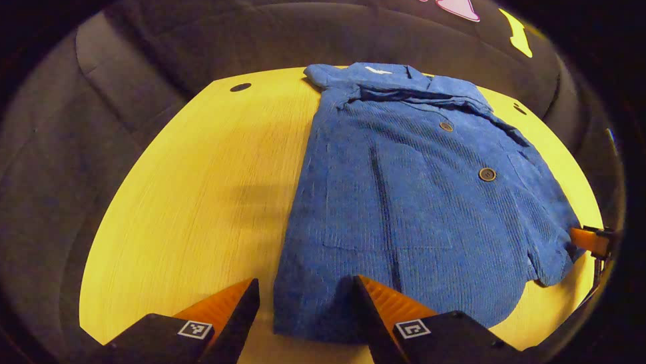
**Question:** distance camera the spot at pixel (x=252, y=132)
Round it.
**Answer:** 30 cm.

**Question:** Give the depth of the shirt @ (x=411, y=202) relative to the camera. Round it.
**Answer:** 19 cm.

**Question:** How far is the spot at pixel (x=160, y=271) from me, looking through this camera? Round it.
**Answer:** 15 cm.

